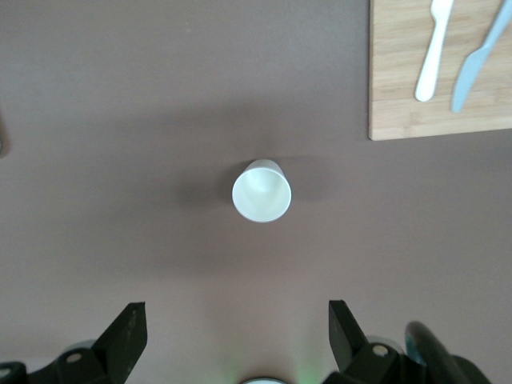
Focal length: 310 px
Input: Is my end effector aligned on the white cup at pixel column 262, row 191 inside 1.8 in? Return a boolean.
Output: True
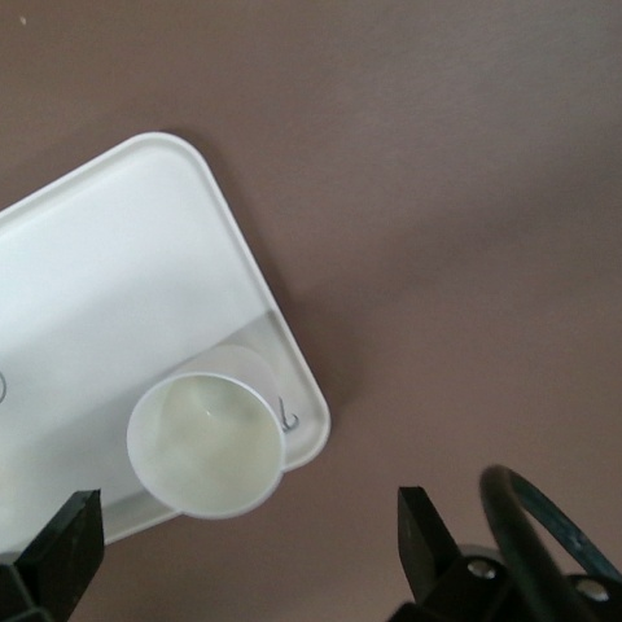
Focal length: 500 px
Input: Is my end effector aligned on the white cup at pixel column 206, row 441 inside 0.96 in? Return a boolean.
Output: False
